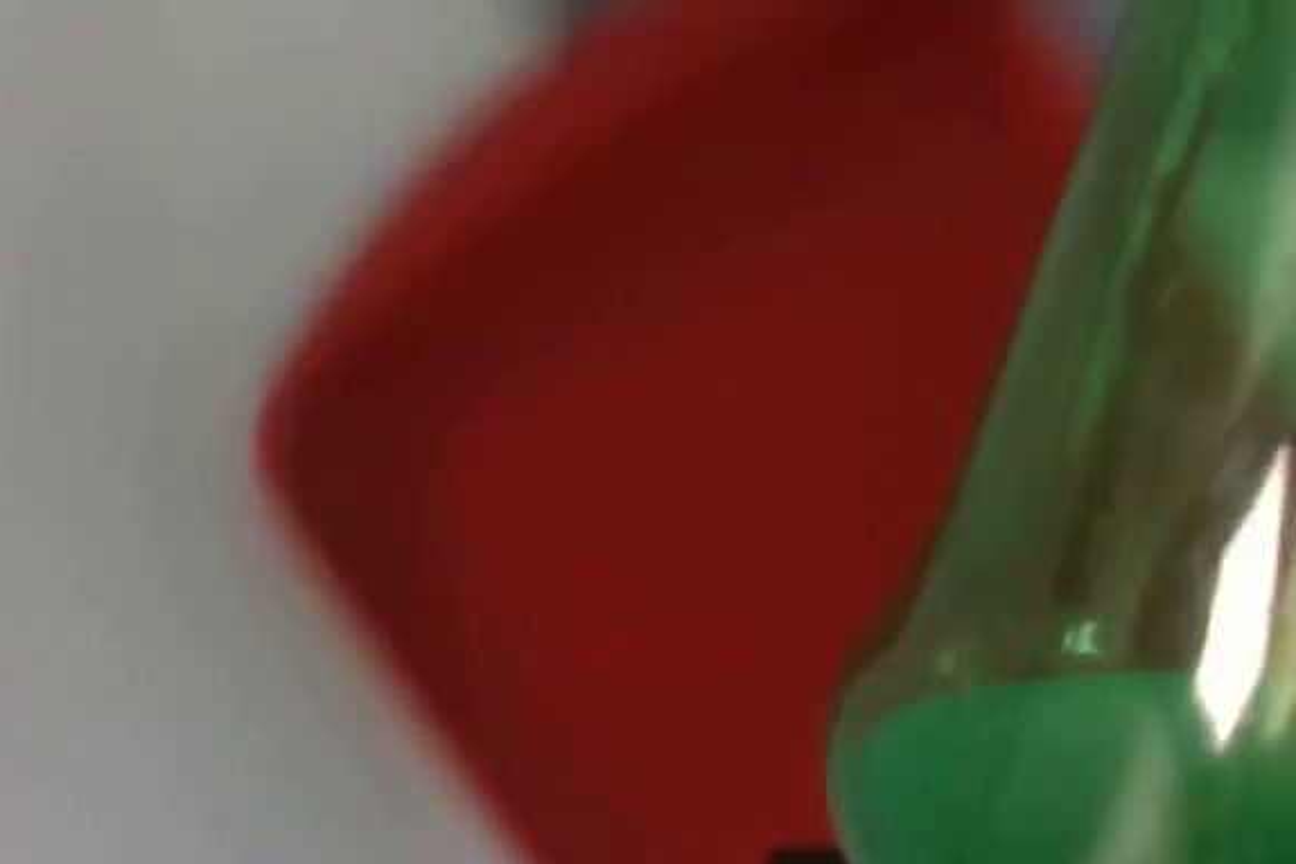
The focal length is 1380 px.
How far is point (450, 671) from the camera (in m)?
0.323
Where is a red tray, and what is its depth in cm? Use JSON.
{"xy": [615, 434], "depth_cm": 34.8}
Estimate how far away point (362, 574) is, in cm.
31.7
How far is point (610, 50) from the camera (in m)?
0.326
